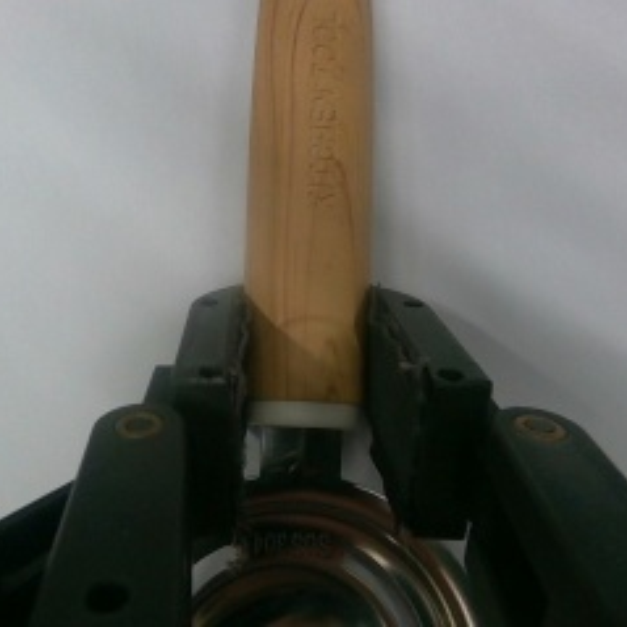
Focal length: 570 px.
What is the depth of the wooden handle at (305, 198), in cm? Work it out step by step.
Real size ≈ 1.9 cm
Opposite edges: (251, 197), (369, 201)
Apparent size = sqrt((369 - 251)^2 + (201 - 197)^2) = 118 px
Distance = focal length * real size / apparent size = 570 * 1.9 / 118 = 9.2 cm
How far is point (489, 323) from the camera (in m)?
0.113
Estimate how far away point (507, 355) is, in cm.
11.2
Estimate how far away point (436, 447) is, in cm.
6.8
